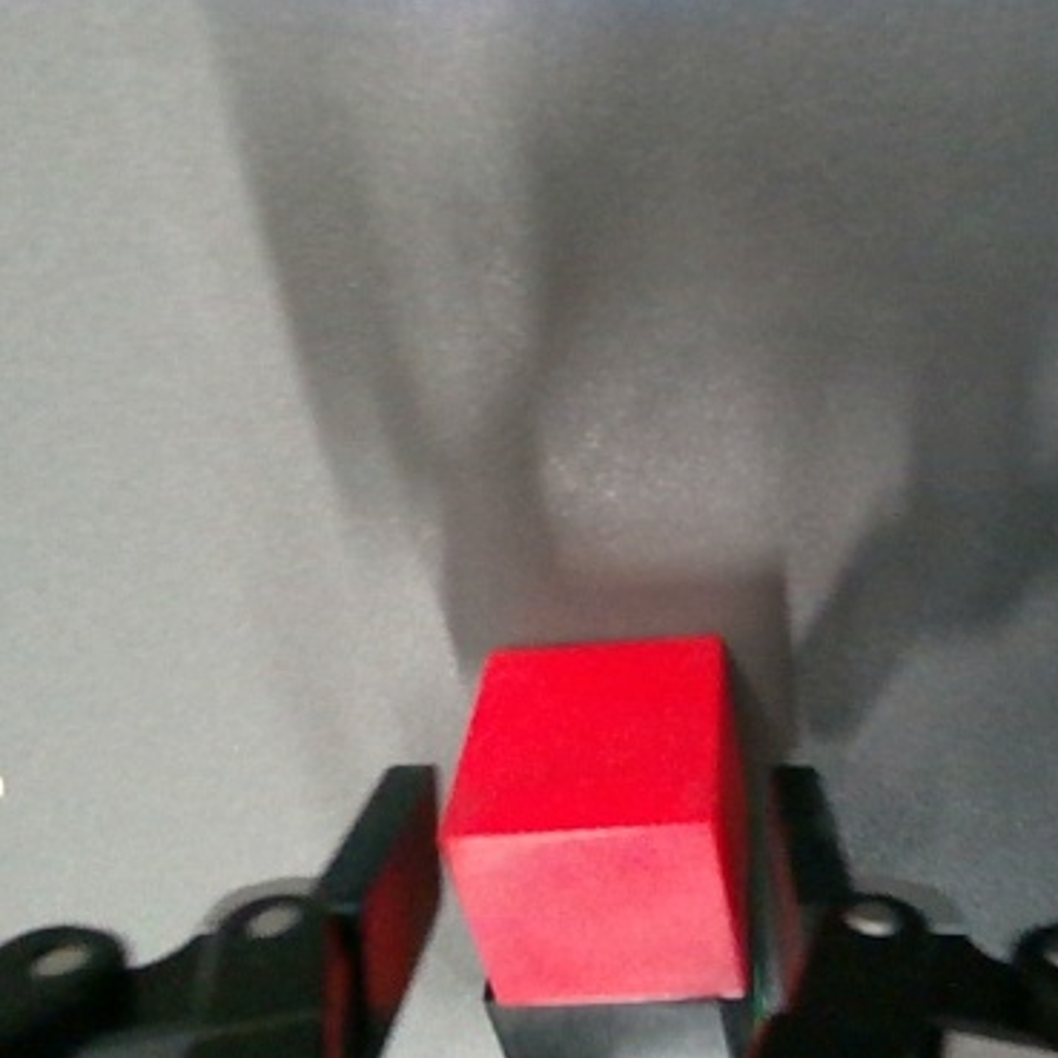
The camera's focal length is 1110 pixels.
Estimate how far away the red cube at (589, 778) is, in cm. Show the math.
True size ~ 4.6 cm
Opposite edges: (583, 646), (601, 1001)
Size in the image = sqrt((601 - 583)**2 + (1001 - 646)**2) = 355 px
Depth = focal length * true size / size in the image = 1110 * 4.6 / 355 = 14.4 cm
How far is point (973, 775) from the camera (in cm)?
16.5
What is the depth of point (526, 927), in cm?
13.8
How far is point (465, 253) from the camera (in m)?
0.130
